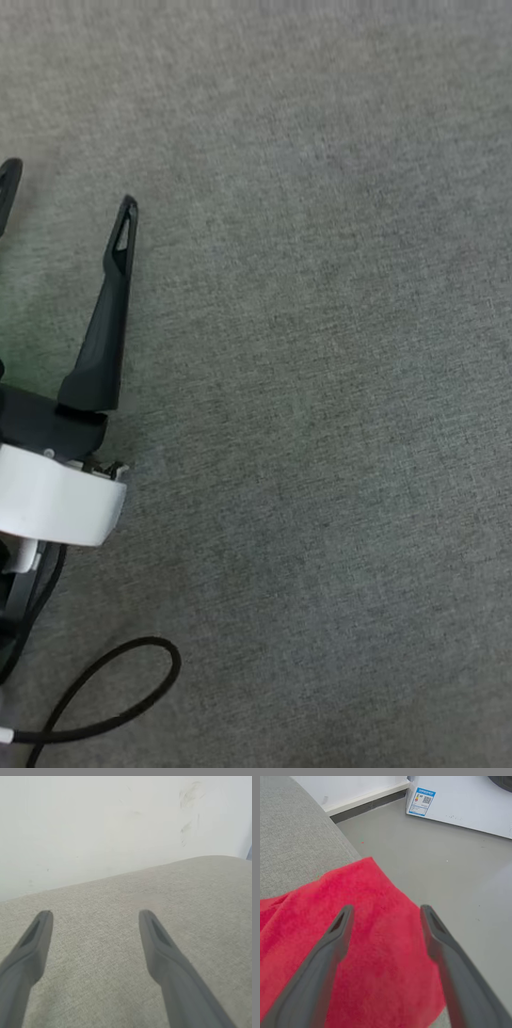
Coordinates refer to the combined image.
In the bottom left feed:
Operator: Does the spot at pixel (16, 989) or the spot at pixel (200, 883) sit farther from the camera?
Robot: spot at pixel (200, 883)
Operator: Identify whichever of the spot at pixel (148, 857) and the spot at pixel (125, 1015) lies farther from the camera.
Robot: spot at pixel (148, 857)
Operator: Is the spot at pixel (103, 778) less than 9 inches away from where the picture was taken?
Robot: No.
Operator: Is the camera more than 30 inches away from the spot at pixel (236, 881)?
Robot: No.
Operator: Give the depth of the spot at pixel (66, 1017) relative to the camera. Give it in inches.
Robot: 5.3
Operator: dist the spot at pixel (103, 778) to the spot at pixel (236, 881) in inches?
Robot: 12.8
